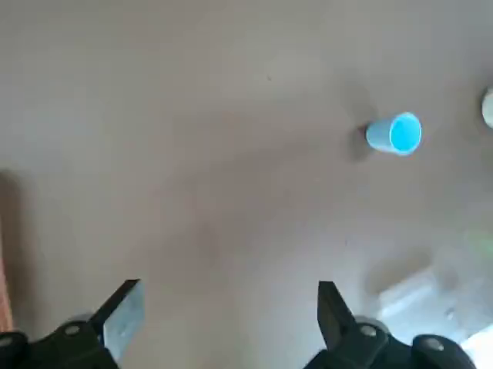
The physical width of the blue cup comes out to 73 mm.
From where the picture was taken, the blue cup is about 611 mm away.
